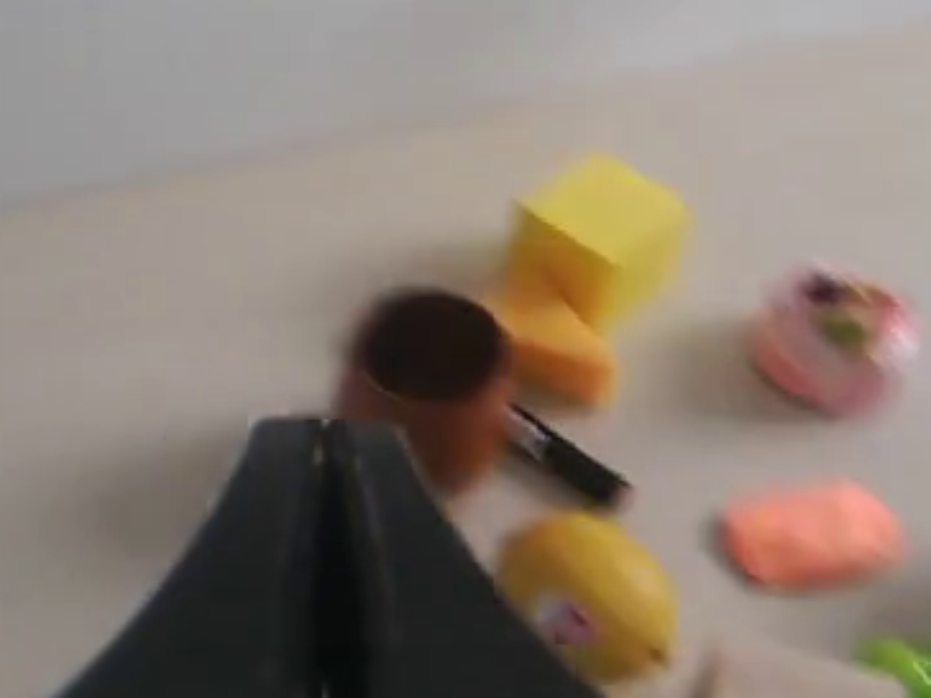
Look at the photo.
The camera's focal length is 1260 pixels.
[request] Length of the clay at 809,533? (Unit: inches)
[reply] 3 inches
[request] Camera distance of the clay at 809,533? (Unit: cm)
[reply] 51 centimeters
